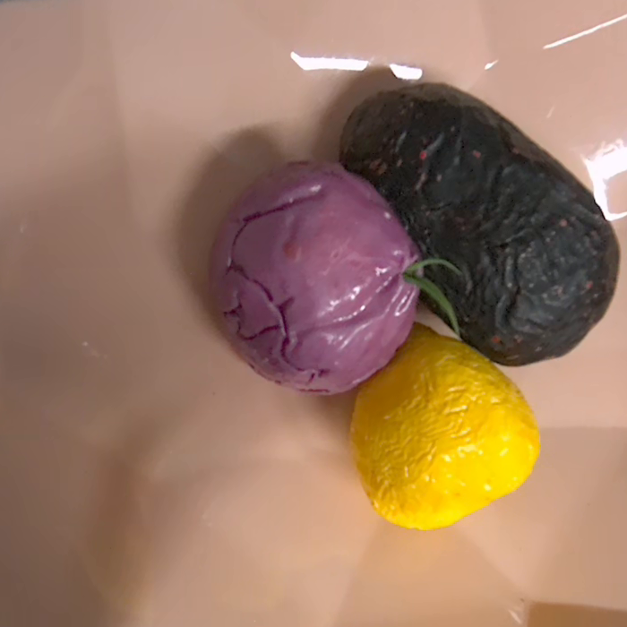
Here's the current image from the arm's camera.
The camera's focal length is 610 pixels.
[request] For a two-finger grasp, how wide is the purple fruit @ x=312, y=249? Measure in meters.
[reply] around 0.051 m
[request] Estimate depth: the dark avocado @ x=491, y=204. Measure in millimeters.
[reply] around 159 mm
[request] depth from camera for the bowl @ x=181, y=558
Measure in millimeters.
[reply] around 160 mm
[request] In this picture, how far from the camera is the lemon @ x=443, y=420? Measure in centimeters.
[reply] around 15.8 cm
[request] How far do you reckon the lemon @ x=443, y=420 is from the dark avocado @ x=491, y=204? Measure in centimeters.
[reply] around 5.4 cm
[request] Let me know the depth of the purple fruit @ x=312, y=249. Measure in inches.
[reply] around 5.7 in
